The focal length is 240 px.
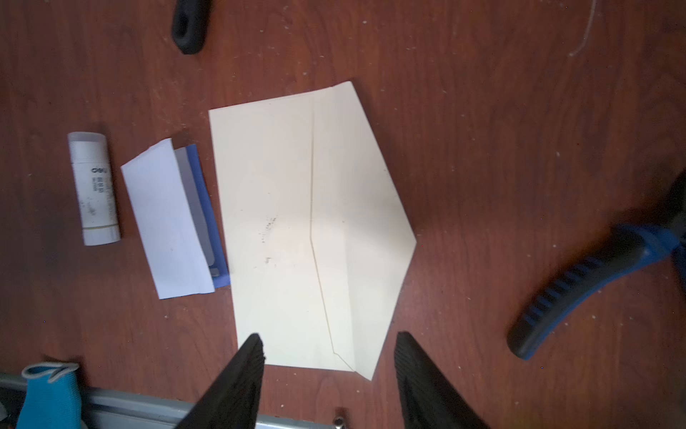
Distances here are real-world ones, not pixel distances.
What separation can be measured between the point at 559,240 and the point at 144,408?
41.8 centimetres

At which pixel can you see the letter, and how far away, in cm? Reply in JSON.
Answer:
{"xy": [167, 222], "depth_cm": 22.1}

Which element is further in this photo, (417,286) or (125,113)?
(125,113)

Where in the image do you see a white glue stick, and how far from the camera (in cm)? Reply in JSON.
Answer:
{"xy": [92, 189], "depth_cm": 22.3}

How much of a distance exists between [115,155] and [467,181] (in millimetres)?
321

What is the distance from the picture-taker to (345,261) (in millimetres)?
198

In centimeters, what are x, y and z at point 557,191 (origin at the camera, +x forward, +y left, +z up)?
(16.3, -15.6, 1.1)

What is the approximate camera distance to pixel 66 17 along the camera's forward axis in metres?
0.23

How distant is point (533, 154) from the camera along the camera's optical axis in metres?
0.16

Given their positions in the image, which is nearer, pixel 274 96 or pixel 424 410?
pixel 424 410

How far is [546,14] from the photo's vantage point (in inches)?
6.08

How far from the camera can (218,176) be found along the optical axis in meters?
0.22

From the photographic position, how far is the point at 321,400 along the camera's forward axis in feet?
0.71

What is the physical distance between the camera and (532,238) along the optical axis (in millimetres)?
169

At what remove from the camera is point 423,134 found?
0.580 ft

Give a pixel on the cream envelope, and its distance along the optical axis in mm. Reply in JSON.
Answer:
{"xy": [308, 231], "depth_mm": 202}

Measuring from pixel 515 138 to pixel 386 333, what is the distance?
0.17 m

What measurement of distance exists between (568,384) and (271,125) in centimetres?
28.9

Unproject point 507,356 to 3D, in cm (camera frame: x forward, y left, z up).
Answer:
(18.0, -13.4, -10.3)

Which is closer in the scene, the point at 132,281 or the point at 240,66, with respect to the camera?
the point at 240,66
